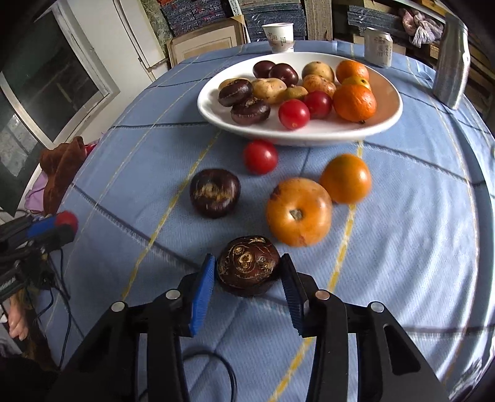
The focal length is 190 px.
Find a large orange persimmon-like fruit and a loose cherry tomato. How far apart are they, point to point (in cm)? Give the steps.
Large orange persimmon-like fruit: at (299, 212), depth ≈ 11.0 cm
Loose cherry tomato: at (260, 157), depth ≈ 14.9 cm
Offset in the image plane ≈ 4.8 cm
Depth offset = 14.9 - 11.0 = 3.9 cm
Total distance = √(offset in the image plane² + depth offset²) = √(4.8² + 3.9²) = 6.2 cm
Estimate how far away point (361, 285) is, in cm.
10.7
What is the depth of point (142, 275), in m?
0.150
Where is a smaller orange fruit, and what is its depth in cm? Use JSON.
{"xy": [346, 178], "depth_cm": 11.3}
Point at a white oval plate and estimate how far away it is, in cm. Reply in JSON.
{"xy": [309, 136], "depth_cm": 12.8}
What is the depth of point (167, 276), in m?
0.144
